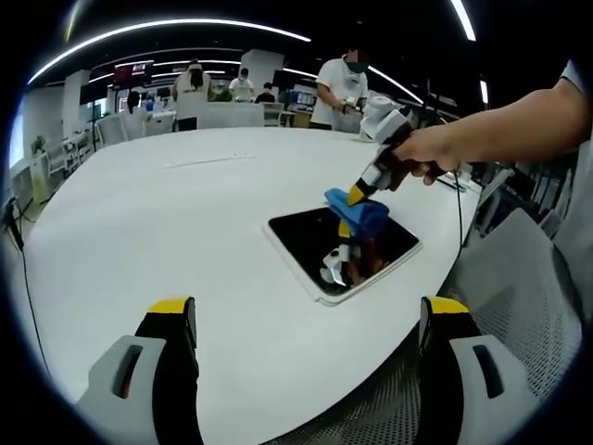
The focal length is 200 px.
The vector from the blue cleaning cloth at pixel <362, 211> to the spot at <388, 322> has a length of 7.3 inches.
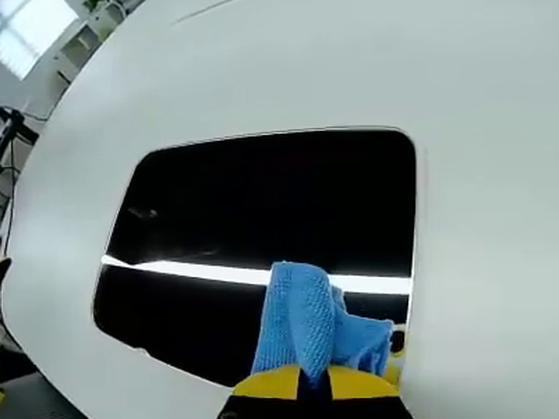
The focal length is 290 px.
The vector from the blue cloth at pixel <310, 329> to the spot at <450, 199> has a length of 3.8 inches.
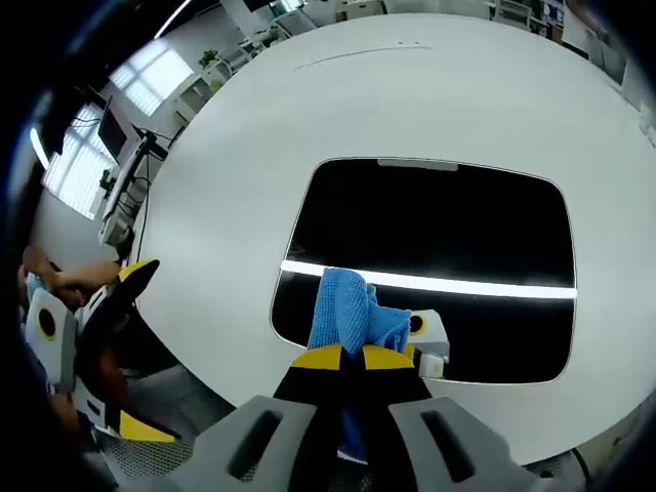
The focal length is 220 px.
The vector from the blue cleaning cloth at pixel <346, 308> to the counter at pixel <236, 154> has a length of 10.0 inches.
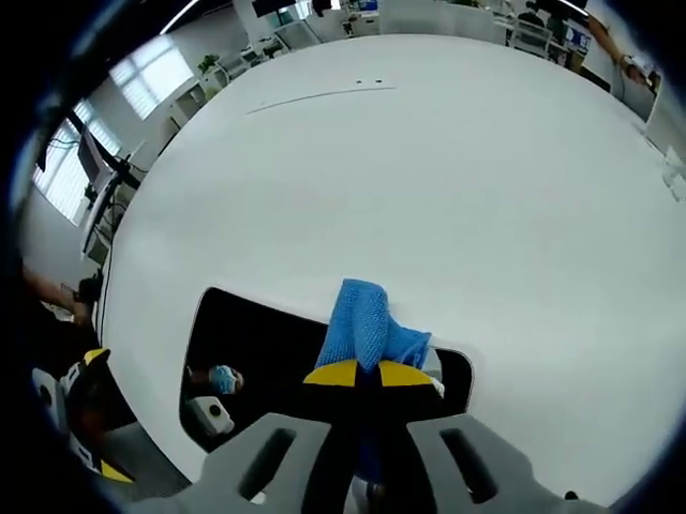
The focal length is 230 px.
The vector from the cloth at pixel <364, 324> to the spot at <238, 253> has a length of 5.3 inches.
